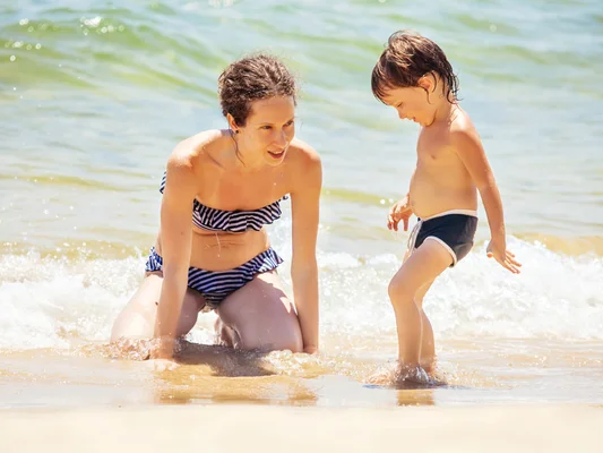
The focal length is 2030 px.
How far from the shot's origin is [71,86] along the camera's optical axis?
21.7 m

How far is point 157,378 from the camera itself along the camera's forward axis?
26.2 feet

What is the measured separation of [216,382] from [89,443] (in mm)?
2574

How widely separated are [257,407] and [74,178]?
423 inches

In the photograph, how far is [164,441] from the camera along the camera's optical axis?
17.6 feet

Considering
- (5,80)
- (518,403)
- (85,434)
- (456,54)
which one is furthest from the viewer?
(456,54)

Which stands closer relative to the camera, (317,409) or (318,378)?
(317,409)

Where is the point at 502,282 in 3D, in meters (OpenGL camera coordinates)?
(1.28, -0.36, -12.91)

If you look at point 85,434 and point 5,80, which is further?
point 5,80

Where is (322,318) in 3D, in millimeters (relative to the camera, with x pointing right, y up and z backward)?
(126, -540, -11860)

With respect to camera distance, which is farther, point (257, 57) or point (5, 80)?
point (5, 80)

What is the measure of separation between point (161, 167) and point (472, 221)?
948 centimetres

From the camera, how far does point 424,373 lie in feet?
26.5

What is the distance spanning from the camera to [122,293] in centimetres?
1246

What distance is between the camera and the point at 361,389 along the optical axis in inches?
304

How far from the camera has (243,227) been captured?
9.46m

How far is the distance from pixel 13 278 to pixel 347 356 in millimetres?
3639

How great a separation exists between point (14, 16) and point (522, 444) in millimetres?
19699

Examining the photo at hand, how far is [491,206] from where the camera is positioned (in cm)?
798

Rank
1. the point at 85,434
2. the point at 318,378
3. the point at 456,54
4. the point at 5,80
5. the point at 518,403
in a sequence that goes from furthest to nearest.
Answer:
the point at 456,54
the point at 5,80
the point at 318,378
the point at 518,403
the point at 85,434

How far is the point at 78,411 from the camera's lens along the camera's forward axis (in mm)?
5947

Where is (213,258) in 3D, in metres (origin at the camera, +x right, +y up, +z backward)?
(-0.42, -0.15, -9.58)

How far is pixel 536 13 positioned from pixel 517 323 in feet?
60.1
